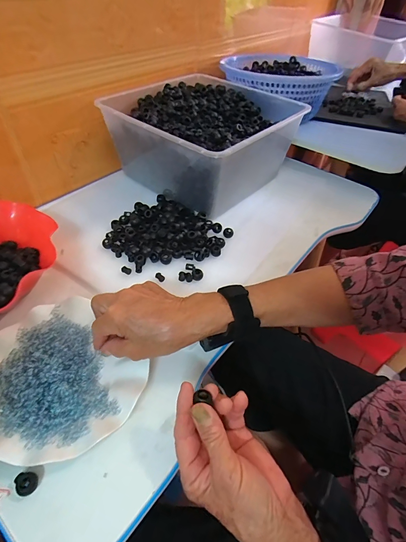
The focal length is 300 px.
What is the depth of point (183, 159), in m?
0.533
